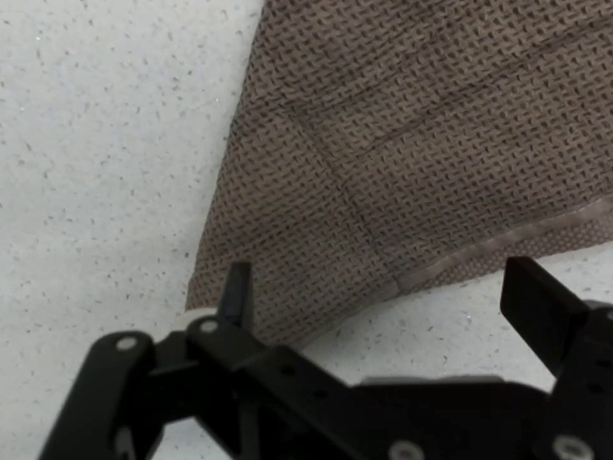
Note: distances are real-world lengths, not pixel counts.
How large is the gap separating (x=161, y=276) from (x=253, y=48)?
0.128 m

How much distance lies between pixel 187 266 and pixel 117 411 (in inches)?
6.49

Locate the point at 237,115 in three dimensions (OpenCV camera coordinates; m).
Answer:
(-0.030, -0.050, 0.200)

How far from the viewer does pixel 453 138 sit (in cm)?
20.7

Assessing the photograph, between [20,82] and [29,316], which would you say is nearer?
[20,82]

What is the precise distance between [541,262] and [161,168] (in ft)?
0.633

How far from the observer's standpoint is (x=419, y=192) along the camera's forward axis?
0.695 ft

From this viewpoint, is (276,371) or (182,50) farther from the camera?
(182,50)

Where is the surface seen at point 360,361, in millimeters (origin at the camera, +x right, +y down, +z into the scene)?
(30, 73, 260)

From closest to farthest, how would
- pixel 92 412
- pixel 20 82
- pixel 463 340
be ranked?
pixel 92 412
pixel 20 82
pixel 463 340

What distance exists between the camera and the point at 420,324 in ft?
0.818

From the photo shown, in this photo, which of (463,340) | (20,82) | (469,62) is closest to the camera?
(469,62)

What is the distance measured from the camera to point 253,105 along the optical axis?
0.643ft

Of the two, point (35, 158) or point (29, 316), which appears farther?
point (29, 316)

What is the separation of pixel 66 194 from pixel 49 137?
3.0 centimetres

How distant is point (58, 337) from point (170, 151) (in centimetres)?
13.5

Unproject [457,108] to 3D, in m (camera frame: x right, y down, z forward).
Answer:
(0.065, -0.052, 0.203)

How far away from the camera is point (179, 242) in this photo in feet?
0.792

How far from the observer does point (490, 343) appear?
25.0 cm

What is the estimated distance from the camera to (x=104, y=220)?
0.240 meters

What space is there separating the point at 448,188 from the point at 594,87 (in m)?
0.070

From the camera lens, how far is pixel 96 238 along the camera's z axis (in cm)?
24.4

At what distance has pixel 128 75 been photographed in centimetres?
21.3
